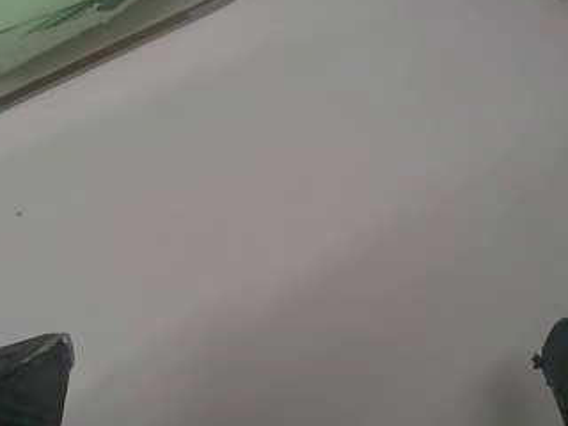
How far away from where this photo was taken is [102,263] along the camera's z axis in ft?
0.466

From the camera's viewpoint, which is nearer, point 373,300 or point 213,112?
point 373,300

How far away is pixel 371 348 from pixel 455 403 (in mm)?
17

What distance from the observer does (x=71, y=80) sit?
0.566 feet

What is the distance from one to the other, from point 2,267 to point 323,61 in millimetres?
84

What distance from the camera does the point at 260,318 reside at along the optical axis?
129 mm

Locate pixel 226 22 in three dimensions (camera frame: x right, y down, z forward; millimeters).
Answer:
(-14, -45, 174)

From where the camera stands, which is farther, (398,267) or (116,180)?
(116,180)

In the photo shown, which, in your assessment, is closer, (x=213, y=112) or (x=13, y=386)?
(x=13, y=386)

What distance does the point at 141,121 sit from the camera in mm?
162

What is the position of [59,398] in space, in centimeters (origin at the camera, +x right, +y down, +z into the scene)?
(-3.0, 2.5, 9.1)

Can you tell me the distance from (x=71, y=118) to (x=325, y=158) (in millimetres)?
62

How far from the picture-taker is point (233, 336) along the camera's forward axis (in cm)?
12.7

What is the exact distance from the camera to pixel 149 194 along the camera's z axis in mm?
151

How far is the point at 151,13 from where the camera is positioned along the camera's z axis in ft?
0.558

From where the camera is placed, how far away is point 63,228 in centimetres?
14.9

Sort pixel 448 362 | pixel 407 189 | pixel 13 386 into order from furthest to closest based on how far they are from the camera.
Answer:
pixel 407 189 → pixel 448 362 → pixel 13 386

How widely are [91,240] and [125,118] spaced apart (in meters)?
0.033

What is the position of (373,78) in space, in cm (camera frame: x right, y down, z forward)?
(2.0, -2.9, 15.9)

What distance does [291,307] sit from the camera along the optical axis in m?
0.130

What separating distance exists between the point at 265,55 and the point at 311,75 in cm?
1.3

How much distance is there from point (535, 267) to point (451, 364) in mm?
25

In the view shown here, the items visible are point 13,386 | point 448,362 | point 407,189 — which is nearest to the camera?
point 13,386
